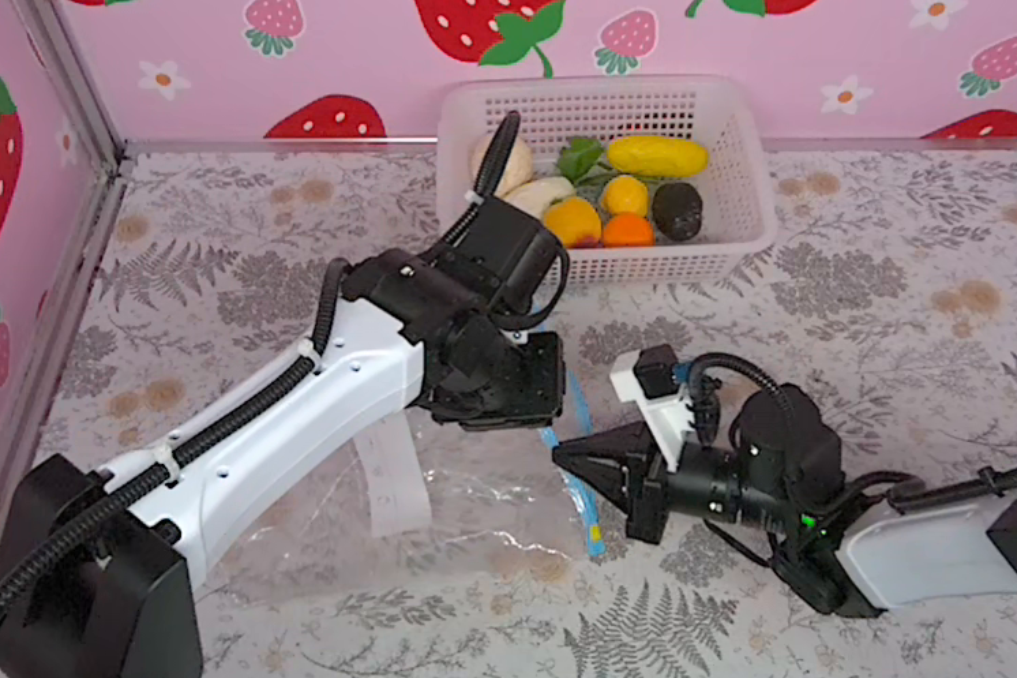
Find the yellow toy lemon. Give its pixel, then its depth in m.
(625, 197), 1.133 m
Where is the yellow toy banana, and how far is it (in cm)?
(645, 156), 116.8 cm
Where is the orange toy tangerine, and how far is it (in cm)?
(625, 228), 111.0 cm
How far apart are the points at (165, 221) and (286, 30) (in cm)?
26.5
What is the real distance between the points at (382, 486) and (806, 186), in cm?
63.7
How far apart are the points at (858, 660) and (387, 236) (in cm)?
65.4
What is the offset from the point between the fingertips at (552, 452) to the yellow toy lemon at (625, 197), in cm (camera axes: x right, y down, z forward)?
8.9, -22.7, 30.0
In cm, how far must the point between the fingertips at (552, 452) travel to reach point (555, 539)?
7.5
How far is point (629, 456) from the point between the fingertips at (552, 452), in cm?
7.9
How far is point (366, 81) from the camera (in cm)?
121.3
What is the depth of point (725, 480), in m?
0.765
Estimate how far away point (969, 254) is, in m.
1.139
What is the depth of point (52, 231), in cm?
120.1
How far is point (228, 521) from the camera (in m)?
0.487
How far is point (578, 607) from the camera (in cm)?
88.2
